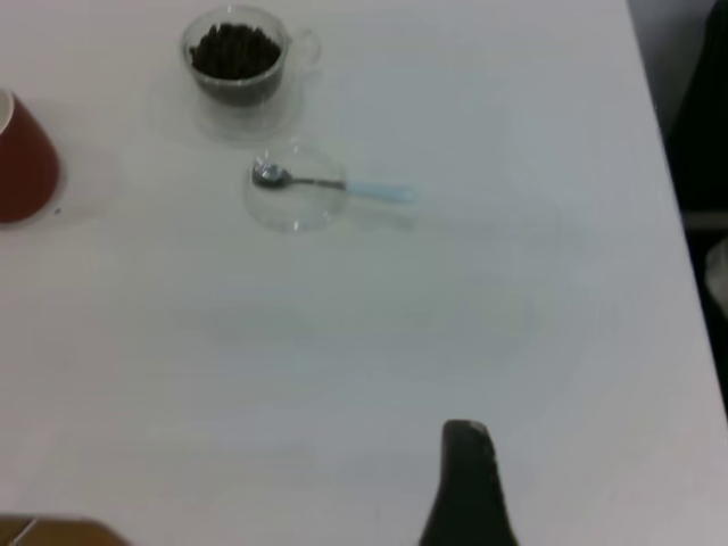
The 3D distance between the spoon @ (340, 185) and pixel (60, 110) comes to 25.5 cm.
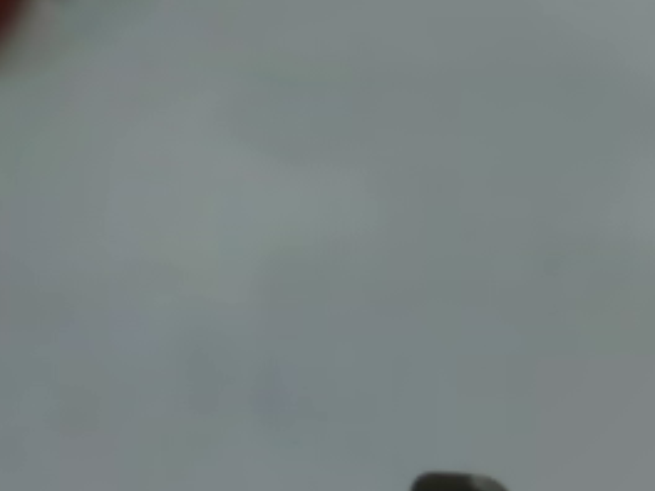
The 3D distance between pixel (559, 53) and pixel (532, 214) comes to 4.1 cm.
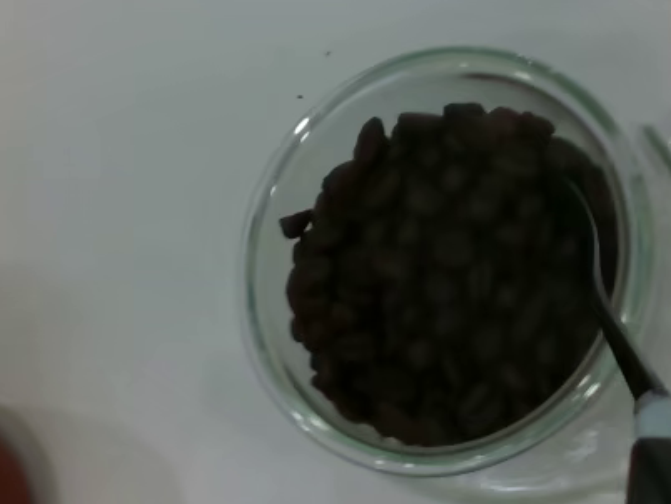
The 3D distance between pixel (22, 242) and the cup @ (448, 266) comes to 20.3 cm.
